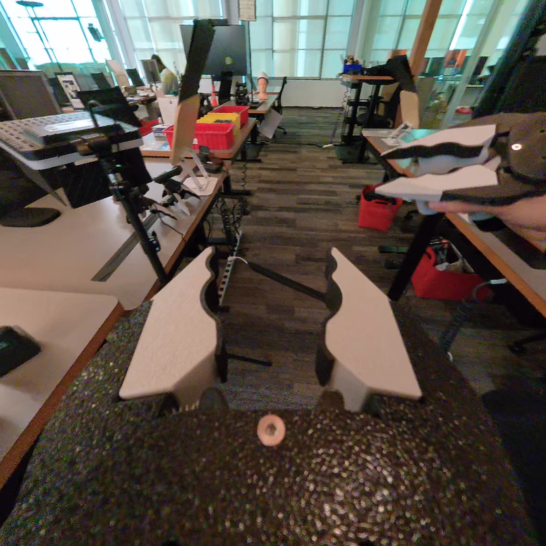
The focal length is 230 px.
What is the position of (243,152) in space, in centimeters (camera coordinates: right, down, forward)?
(-46.8, -191.2, 364.6)

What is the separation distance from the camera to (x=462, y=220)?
0.921 m

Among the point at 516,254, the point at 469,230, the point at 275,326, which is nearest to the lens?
the point at 516,254

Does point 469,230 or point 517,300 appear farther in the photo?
point 469,230

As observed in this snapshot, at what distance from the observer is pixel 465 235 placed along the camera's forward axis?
0.893 m

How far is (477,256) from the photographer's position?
0.880 m

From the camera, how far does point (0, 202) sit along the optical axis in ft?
3.144

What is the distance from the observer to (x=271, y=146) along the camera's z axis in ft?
14.368

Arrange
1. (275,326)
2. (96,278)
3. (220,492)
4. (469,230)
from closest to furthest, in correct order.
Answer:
(220,492), (96,278), (469,230), (275,326)

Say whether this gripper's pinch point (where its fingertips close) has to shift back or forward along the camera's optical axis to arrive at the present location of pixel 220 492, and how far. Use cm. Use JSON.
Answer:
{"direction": "back", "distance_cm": 11.1}

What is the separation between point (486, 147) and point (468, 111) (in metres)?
6.670

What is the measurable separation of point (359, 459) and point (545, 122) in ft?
1.070

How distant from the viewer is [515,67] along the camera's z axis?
0.484 m

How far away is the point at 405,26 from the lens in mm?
4816

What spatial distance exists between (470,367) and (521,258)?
771 millimetres

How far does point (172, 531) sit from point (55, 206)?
1.388m

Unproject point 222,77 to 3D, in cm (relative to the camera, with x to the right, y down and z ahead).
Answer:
(-82.4, -320.7, 376.3)

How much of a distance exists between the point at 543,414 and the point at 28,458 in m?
0.725

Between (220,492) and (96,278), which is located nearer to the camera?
(220,492)

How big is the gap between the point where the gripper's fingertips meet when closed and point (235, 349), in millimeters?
1247

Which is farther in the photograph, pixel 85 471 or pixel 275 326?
pixel 275 326

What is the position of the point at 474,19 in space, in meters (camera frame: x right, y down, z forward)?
(3.531, -4.438, 4.015)

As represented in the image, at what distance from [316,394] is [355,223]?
1731mm

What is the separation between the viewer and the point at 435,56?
450.8 centimetres

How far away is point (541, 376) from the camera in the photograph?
1.178 meters

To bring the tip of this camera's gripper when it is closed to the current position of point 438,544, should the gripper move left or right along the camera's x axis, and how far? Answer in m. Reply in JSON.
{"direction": "right", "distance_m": 0.026}

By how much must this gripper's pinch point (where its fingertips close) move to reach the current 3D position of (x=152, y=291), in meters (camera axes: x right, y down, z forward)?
(-0.344, 0.068, 0.501)
